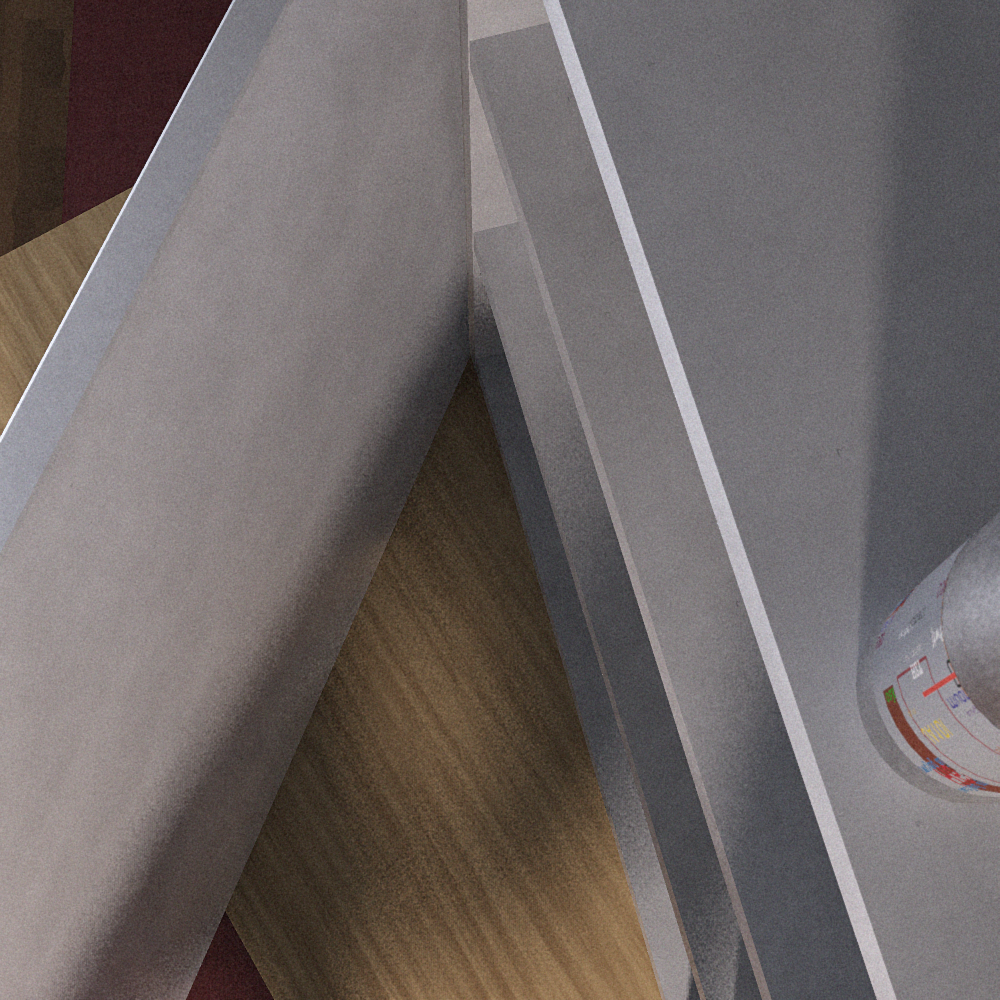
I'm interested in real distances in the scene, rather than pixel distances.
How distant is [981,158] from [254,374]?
0.722ft

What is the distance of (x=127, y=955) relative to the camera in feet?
1.946

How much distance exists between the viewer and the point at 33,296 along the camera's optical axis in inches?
33.82

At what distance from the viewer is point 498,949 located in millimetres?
756

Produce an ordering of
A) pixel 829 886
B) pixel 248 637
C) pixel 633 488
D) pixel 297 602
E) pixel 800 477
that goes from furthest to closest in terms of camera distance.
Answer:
pixel 297 602 → pixel 248 637 → pixel 633 488 → pixel 829 886 → pixel 800 477

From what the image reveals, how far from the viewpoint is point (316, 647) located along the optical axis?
28.79 inches

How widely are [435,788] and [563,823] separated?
67 millimetres

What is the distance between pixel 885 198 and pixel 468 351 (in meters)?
0.483

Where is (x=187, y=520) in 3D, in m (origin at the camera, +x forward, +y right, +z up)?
(0.458, -0.094, -0.006)

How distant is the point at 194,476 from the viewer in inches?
17.67

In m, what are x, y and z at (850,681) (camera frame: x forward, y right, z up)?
(0.331, 0.076, -0.039)

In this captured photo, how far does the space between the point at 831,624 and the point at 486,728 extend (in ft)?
1.542

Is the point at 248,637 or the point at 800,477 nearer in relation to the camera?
the point at 800,477

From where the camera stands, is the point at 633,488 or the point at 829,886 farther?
the point at 633,488

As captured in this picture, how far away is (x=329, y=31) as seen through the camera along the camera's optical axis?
1.368 feet

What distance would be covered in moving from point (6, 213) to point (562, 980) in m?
1.219

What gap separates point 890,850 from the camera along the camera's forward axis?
12.61 inches

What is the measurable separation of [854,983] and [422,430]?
0.407 meters

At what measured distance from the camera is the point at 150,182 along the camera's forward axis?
1.199ft

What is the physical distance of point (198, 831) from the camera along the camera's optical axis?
632mm

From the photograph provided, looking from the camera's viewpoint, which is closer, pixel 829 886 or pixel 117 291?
pixel 117 291

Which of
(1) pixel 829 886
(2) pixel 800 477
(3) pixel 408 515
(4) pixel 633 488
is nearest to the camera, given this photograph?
(2) pixel 800 477

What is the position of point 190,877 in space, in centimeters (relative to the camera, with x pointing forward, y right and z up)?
(65.1, -13.2, -16.1)
